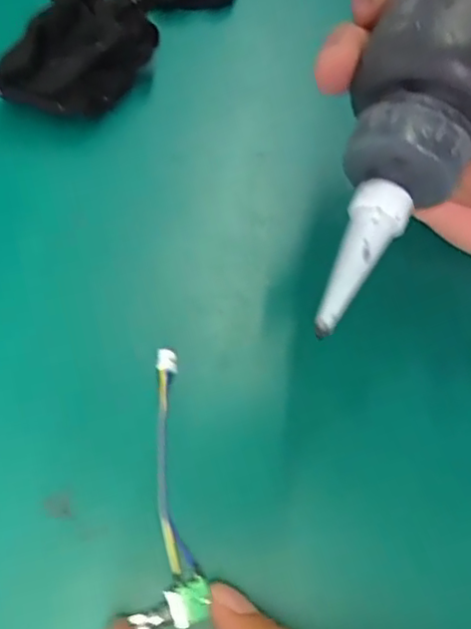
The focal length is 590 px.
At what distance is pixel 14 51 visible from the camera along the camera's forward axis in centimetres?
25.6

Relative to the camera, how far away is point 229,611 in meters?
0.202

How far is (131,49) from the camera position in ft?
0.862

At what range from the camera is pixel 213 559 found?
0.257m

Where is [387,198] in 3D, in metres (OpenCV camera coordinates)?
(0.037, -0.030, 0.155)

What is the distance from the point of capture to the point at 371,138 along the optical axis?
156 mm

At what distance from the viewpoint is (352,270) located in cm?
15.3

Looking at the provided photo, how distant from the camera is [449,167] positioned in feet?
0.512

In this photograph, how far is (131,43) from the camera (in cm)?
26.1

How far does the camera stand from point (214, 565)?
0.841 feet
